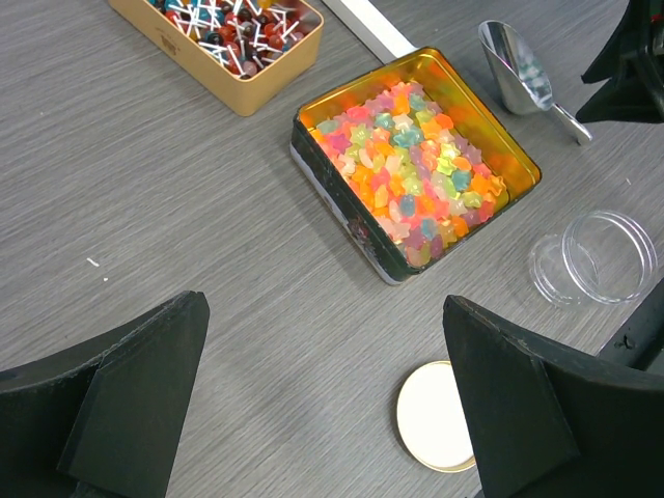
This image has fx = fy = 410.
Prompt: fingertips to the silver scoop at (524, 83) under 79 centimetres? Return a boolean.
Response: true

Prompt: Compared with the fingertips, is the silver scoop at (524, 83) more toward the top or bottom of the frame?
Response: top

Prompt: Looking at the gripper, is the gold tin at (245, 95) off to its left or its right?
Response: left

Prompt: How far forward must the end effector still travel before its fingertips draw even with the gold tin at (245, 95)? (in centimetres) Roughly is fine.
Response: about 25 centimetres

